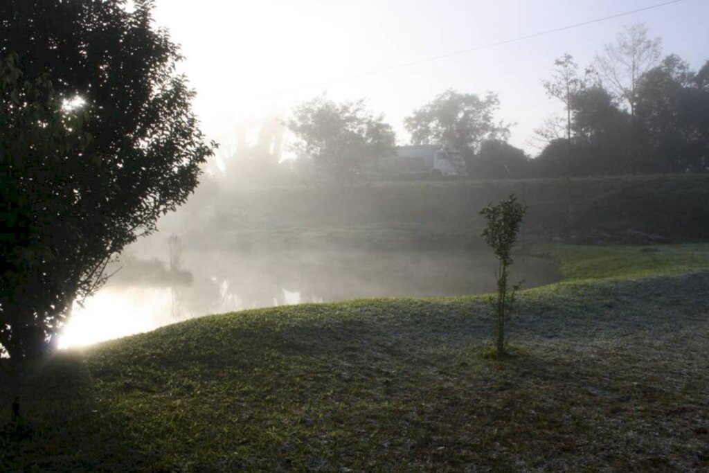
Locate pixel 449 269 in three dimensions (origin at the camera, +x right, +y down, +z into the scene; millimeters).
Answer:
(3471, 1212, 23703)

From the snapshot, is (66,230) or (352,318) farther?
(352,318)

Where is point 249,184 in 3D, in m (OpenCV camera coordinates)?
(-9.73, -4.82, 60.31)

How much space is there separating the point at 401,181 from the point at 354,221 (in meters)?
7.45

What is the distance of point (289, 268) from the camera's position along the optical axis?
2536 cm

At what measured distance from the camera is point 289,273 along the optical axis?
23.8 m

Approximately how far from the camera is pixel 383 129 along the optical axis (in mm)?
47562

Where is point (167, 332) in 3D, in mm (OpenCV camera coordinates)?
(-2485, 1282, 8656)

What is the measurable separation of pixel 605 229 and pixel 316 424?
2964cm

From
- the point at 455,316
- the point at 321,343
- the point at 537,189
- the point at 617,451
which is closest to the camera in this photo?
the point at 617,451

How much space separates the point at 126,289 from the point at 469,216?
76.2 ft

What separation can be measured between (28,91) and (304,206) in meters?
42.8

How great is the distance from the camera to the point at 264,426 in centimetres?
570

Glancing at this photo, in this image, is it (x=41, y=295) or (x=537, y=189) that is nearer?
(x=41, y=295)

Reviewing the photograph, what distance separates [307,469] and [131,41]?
5.53m

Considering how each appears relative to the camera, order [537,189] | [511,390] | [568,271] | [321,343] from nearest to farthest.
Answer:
[511,390] < [321,343] < [568,271] < [537,189]

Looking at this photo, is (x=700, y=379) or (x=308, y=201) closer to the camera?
(x=700, y=379)

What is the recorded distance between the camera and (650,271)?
18.1 m

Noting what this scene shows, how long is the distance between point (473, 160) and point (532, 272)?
2638cm

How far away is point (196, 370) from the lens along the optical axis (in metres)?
7.14

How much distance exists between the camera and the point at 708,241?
2836cm

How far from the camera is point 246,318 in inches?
368

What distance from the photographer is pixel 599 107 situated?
4231 cm
